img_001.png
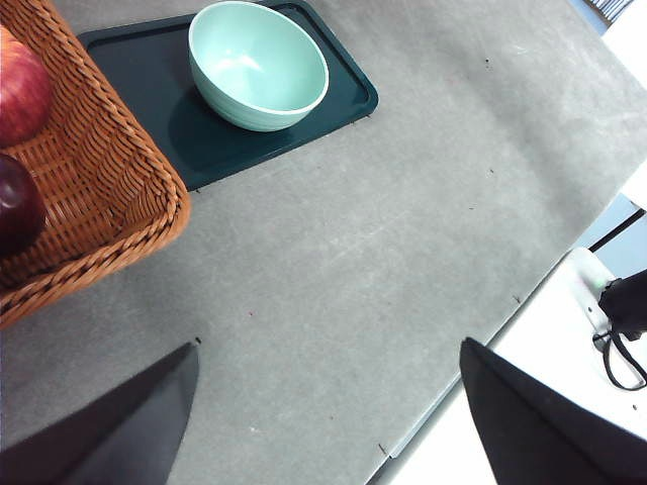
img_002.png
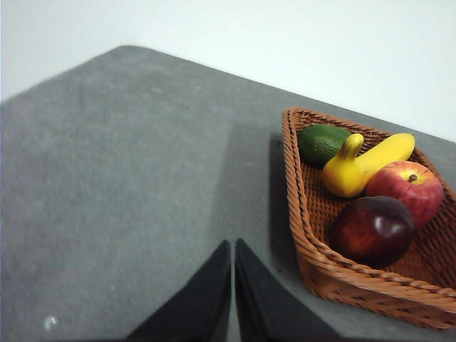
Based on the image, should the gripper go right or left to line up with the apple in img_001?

left

